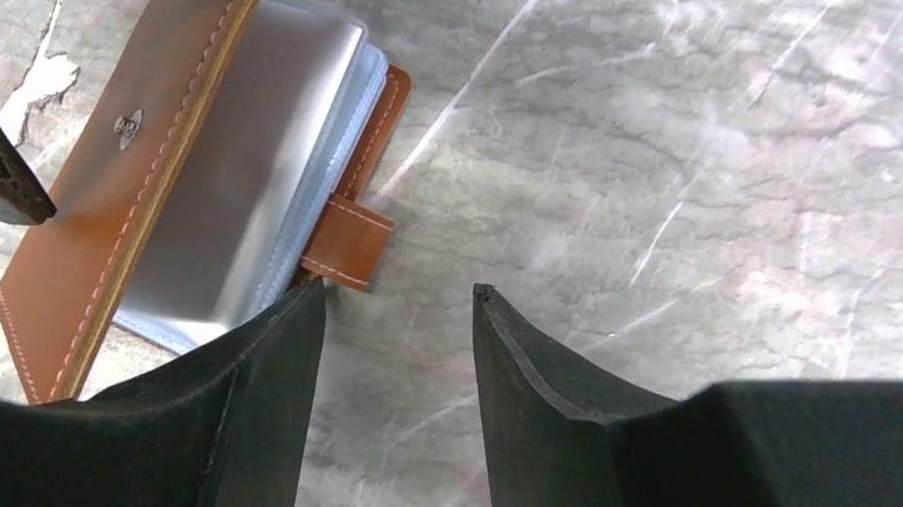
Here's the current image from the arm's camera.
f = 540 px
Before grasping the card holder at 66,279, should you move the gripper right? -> no
